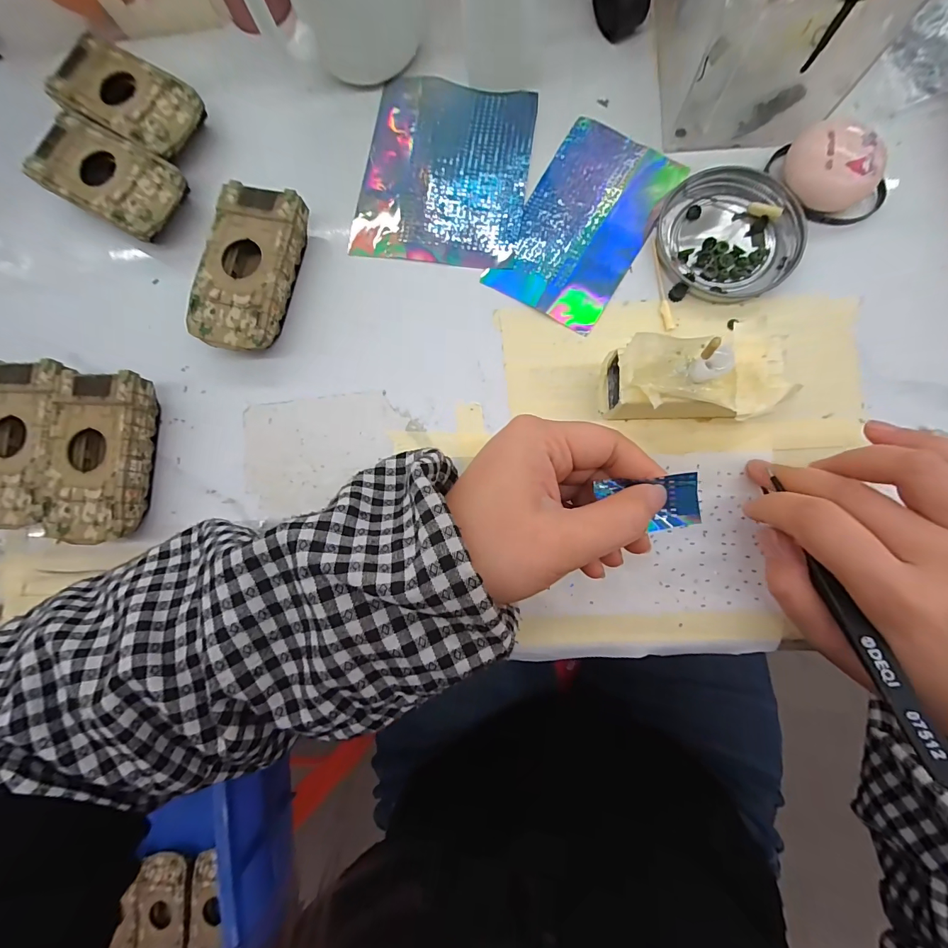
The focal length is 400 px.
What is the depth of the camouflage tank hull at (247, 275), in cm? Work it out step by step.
Edges: (271, 189), (225, 349)
True span ≈ 10.1 cm
Apparent span = √((271 - 225)² + (349 - 189)²) = 166 px
Depth = focal length · true span / apparent span = 400 · 10.1 / 166 = 24.3 cm
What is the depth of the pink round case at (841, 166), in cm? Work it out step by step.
Edges: (783, 165), (886, 165)
True span ≈ 5.7 cm
Apparent span = 886 - 783 = 103 px
Depth = focal length · true span / apparent span = 400 · 5.7 / 103 = 22.1 cm
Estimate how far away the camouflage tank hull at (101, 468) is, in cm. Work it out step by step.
Edges: (110, 374), (89, 545)
True span ≈ 10.2 cm
Apparent span = √((110 - 89)² + (545 - 374)²) = 172 px
Depth = focal length · true span / apparent span = 400 · 10.2 / 172 = 23.7 cm
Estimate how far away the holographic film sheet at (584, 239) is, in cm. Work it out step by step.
Edges: (631, 140), (531, 308)
True span ≈ 11.9 cm
Apparent span = √((631 - 531)² + (308 - 140)²) = 196 px
Depth = focal length · true span / apparent span = 400 · 11.9 / 196 = 24.3 cm
